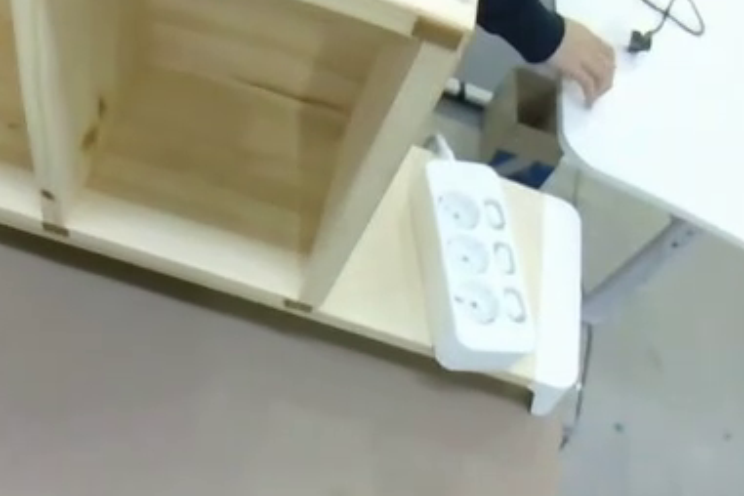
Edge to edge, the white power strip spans 3 in.
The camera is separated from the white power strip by 21 in.
